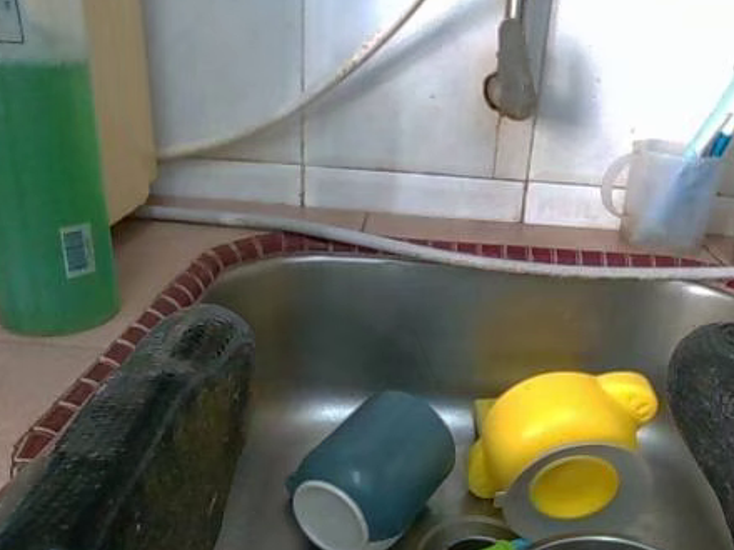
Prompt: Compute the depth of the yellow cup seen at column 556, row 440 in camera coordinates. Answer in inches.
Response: 16

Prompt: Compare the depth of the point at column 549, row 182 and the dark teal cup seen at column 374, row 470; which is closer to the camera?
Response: dark teal cup seen at column 374, row 470

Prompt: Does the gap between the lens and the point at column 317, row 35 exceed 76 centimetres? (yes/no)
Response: no

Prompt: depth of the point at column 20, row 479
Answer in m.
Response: 0.06

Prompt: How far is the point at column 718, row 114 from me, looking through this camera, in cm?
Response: 47

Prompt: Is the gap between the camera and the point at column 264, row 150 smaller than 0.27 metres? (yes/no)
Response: no

